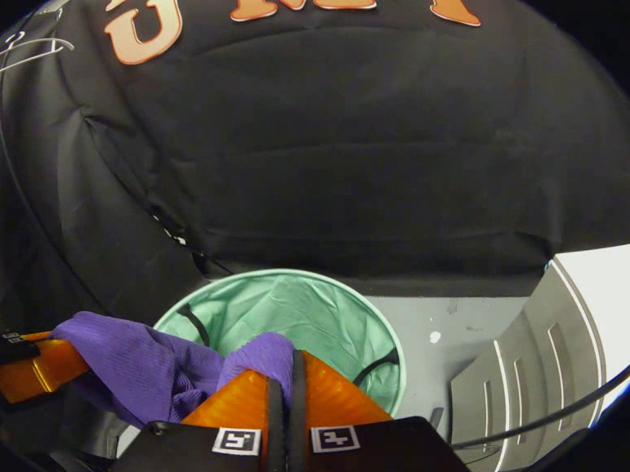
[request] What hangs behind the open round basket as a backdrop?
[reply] A large sheet of dark fabric hangs behind it.
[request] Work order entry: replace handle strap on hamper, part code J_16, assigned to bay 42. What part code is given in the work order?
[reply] The part code is J_16.
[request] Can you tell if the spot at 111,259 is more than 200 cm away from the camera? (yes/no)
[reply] No.
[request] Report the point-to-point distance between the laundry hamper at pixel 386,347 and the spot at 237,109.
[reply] 74.3 cm.
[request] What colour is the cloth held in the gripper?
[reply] The cloth is purple.
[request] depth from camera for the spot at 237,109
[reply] 64.4 cm.
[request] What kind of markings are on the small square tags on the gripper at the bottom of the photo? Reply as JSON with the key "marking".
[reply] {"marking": "black and white blocky square patterns"}
